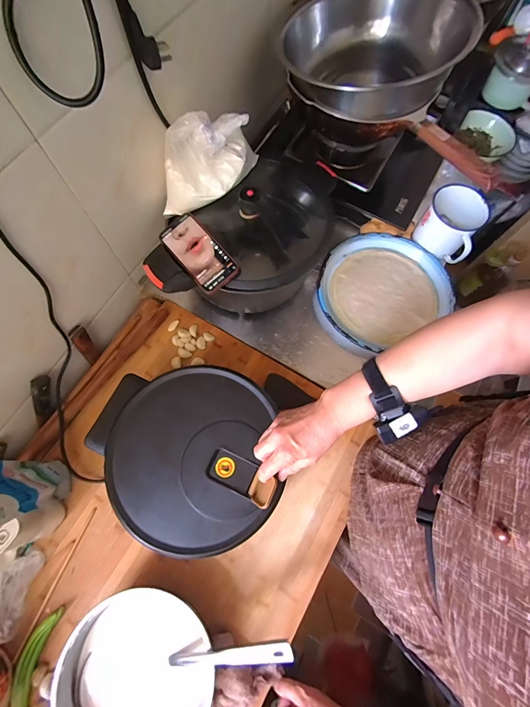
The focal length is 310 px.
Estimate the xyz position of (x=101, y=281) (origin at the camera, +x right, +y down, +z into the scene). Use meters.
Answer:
(-0.315, -0.139, 0.599)

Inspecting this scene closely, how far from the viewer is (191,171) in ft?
1.81

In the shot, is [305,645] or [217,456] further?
[305,645]

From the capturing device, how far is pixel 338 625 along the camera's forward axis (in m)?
1.20

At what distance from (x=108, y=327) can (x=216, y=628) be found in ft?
1.97

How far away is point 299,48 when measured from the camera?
622mm

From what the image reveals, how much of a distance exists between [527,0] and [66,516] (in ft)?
5.32

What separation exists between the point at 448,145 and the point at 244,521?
0.74 metres

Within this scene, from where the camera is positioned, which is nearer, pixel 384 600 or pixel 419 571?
pixel 419 571

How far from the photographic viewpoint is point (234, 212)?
64.5cm

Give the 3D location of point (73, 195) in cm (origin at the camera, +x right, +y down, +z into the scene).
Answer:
(-28.5, -23.4, 46.2)

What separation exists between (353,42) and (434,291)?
0.58 m

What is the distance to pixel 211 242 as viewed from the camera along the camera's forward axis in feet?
1.88

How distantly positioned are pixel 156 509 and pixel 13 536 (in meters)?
0.22

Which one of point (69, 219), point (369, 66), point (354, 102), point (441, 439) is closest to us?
point (441, 439)

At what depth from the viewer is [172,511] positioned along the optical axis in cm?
47.2

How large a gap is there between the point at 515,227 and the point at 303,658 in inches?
70.50

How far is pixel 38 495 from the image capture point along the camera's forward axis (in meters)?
0.52

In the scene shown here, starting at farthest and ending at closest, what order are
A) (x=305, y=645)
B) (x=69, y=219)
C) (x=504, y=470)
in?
(x=305, y=645) > (x=69, y=219) > (x=504, y=470)

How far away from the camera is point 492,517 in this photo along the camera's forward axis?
226mm

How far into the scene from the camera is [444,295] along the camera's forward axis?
0.73m

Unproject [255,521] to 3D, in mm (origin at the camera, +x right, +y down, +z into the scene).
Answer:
(-15, 251, 466)

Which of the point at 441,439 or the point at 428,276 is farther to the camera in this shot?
the point at 428,276
